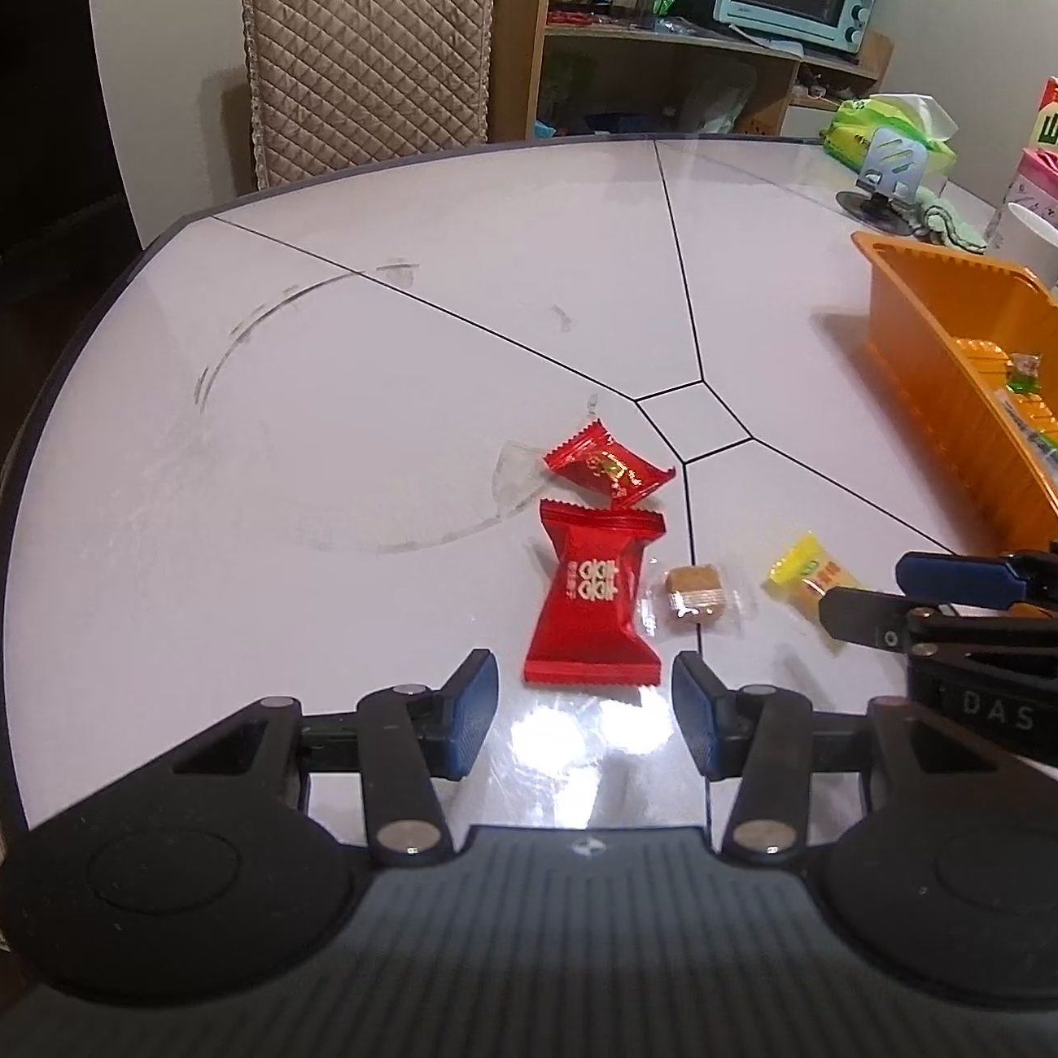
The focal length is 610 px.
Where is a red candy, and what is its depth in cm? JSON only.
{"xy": [587, 640], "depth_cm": 20.8}
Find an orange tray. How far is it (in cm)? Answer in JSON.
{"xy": [939, 373], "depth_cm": 29.3}
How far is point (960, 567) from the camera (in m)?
0.189
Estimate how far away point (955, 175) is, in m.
1.036
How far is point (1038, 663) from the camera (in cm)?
11.5
